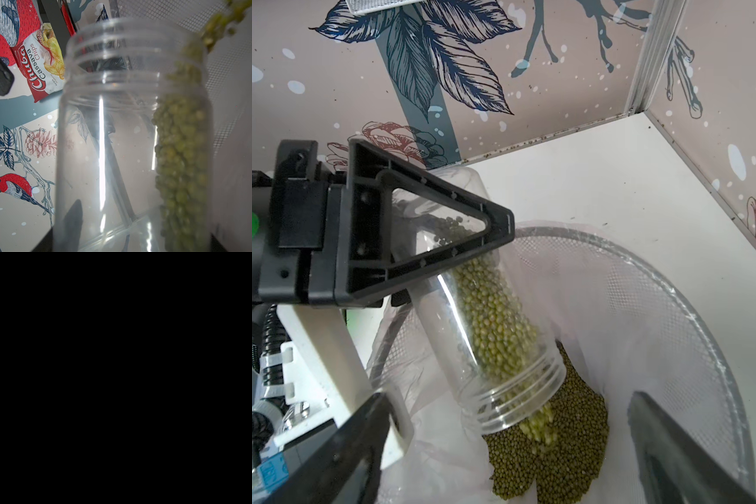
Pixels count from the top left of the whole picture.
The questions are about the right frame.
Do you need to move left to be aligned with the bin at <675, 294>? no
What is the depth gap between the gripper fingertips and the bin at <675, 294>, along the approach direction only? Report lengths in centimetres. about 10.9 centimetres
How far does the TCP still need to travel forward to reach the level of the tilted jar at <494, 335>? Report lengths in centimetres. about 4.9 centimetres
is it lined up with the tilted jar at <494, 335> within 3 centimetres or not yes
